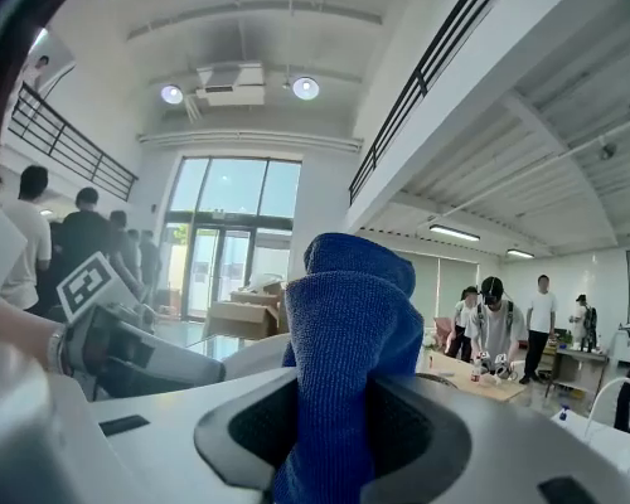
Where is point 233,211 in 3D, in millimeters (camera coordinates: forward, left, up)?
(4623, 2030, 1038)

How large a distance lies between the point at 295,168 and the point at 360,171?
1961mm

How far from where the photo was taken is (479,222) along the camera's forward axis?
2.758m

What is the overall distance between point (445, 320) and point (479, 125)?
463.9cm

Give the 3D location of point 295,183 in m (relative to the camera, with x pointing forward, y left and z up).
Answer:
(4.869, 0.520, 1.785)

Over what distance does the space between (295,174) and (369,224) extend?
7.820 feet

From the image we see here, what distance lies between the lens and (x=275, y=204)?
4.728 metres

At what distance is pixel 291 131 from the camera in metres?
4.268

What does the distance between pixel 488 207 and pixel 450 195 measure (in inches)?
33.13

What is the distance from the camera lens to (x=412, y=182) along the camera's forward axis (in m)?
2.316

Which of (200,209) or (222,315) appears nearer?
(222,315)

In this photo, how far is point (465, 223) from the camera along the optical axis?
2.731 metres

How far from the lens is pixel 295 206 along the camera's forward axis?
14.744 ft

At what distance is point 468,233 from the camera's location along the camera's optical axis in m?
2.863

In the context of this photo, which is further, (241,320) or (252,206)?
(252,206)

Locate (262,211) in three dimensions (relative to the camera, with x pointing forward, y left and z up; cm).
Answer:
(467.7, 129.8, 102.1)

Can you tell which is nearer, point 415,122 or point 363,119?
point 415,122

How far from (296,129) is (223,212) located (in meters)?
2.692

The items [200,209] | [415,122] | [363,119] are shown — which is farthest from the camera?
[200,209]

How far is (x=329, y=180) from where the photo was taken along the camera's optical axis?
15.203 ft

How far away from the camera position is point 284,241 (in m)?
4.601

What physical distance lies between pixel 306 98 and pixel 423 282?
5.154m

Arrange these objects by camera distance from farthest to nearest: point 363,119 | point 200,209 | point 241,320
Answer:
point 200,209 > point 363,119 > point 241,320
